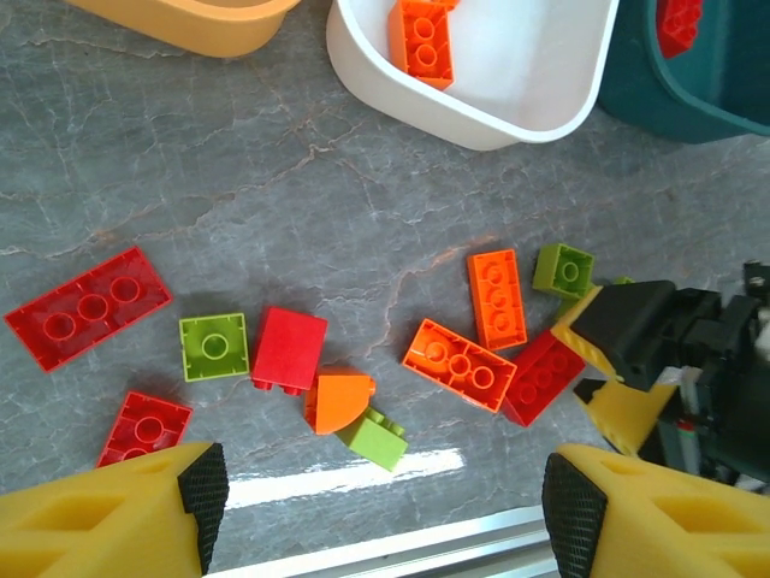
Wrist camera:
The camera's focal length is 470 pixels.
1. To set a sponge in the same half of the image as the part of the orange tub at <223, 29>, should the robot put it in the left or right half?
left
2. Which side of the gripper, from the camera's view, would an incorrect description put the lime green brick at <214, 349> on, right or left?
right
